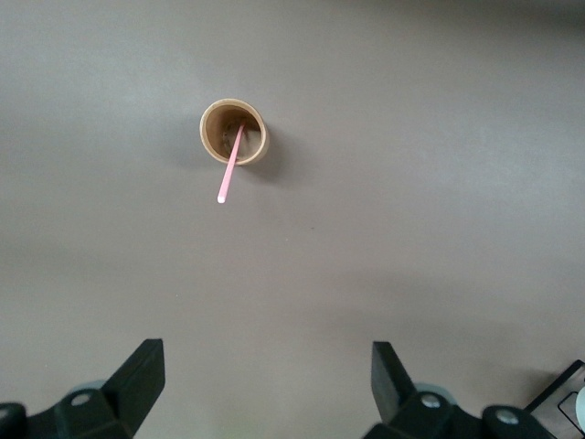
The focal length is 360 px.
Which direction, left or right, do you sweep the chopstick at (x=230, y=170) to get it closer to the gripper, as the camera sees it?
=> right
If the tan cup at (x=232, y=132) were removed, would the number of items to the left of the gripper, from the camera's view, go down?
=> yes
